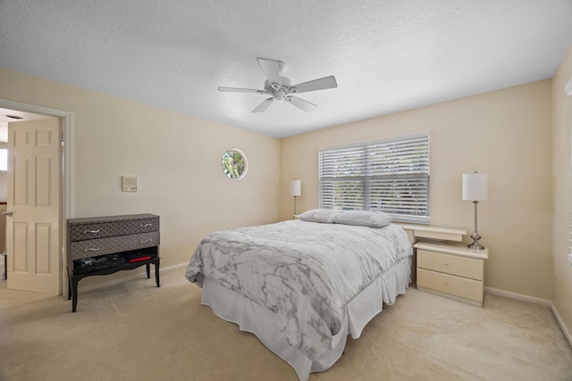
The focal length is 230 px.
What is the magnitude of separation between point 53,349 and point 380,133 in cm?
458

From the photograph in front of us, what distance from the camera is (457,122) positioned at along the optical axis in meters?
3.09

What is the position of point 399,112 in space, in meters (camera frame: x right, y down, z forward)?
(1.80, -1.24, 3.59)

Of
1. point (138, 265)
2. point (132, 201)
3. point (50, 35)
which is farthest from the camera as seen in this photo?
point (132, 201)

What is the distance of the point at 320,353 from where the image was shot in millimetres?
1443

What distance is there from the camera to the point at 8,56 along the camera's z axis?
2.17m

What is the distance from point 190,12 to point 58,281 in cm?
341

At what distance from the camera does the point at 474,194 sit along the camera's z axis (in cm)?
265

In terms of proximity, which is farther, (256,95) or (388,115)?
(388,115)

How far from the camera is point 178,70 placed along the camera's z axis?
241cm

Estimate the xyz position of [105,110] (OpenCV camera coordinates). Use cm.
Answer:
(-243, -108, 304)

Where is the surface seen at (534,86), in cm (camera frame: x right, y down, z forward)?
(287, -120, 260)

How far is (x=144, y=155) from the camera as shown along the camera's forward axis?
3.39 metres

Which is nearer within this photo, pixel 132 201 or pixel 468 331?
pixel 468 331

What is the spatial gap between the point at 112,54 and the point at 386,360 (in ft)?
11.7

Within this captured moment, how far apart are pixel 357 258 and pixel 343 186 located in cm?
241

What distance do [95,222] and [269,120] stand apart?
290 centimetres

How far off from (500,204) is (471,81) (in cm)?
153

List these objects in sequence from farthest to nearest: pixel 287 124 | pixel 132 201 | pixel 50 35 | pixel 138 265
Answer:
pixel 287 124 > pixel 132 201 > pixel 138 265 > pixel 50 35

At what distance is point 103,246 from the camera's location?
2615mm

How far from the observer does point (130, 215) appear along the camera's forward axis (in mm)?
3166

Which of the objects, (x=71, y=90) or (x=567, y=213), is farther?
(x=71, y=90)

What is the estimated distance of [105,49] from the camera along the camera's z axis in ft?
6.77
